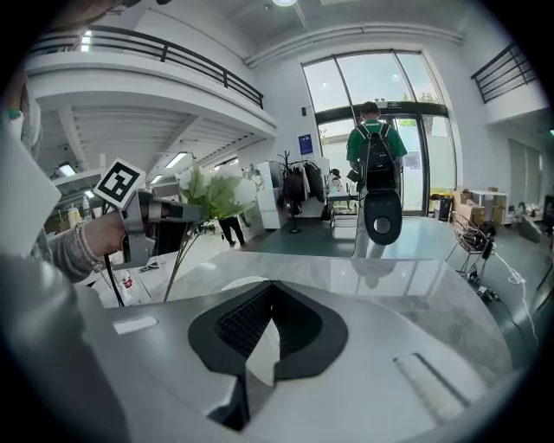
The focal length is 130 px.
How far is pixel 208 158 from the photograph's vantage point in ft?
13.687

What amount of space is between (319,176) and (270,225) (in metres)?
1.650

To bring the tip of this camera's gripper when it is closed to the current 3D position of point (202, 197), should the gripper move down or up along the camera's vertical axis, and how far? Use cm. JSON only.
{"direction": "up", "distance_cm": 8.8}

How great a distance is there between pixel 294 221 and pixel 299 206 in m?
0.362

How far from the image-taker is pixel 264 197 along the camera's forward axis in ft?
10.242

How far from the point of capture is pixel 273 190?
2.970m

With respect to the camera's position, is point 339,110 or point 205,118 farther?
point 339,110

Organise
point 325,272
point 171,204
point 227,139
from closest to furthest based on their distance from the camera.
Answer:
point 171,204 < point 325,272 < point 227,139

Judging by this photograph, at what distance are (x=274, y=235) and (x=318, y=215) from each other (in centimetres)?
116.4

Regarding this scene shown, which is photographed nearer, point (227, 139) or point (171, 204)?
point (171, 204)

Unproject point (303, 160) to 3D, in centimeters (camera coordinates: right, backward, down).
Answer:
(66.7, -286.1, -131.4)

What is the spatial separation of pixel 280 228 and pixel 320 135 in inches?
99.96

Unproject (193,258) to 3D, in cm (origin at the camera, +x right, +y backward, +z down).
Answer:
(-199.6, -284.6, 101.7)

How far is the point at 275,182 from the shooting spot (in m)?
3.164

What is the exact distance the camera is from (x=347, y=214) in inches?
89.34

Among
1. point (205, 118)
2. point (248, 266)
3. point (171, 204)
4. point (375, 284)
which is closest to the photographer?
point (171, 204)

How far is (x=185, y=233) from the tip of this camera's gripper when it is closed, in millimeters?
194

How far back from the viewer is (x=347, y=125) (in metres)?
2.486

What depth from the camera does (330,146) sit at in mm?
2838

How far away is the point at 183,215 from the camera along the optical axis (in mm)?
191

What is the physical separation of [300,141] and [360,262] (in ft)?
10.234

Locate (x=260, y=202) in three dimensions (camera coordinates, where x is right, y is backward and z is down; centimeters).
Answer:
(-36.2, -323.0, -35.4)

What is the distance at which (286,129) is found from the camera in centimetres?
289.2

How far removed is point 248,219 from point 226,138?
2.333 m

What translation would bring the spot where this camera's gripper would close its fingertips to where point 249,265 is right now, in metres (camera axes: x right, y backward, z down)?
(-0.112, -0.494, 0.178)

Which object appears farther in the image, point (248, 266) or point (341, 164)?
point (341, 164)

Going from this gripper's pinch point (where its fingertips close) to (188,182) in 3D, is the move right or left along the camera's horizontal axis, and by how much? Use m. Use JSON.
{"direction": "left", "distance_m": 0.148}
